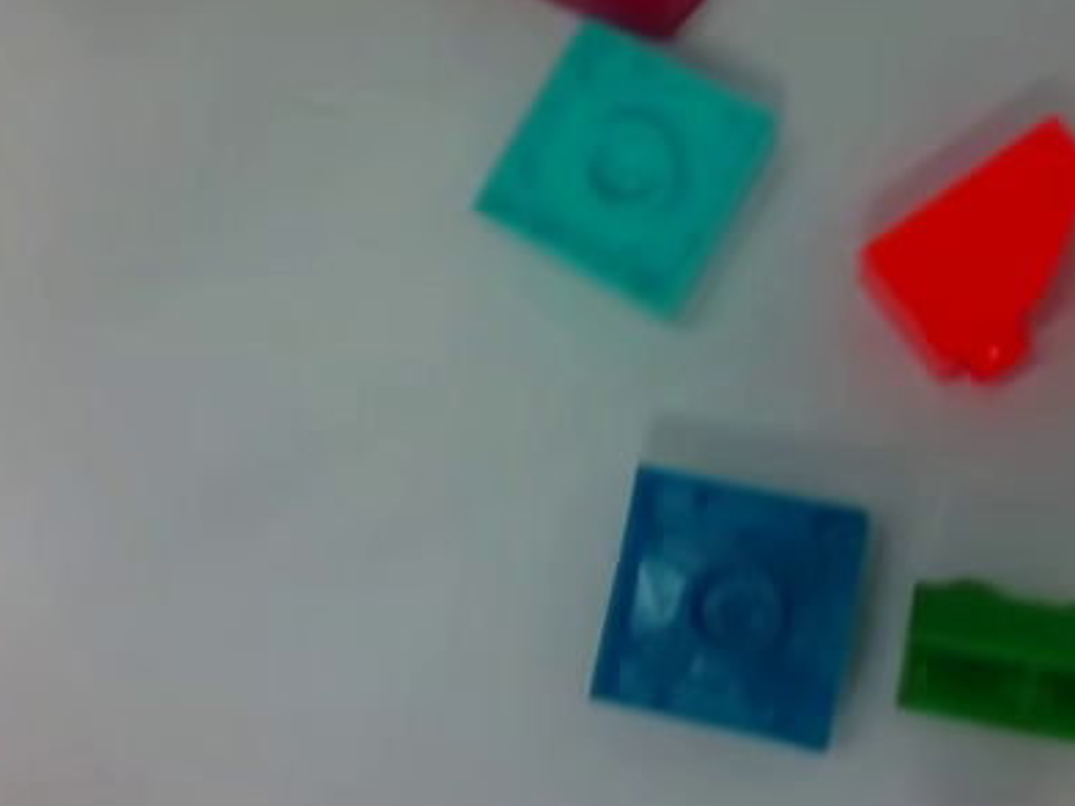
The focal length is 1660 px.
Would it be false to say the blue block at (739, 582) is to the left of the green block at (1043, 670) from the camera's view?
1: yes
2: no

2: no

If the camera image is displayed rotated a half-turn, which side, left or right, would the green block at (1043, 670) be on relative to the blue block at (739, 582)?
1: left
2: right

1: left

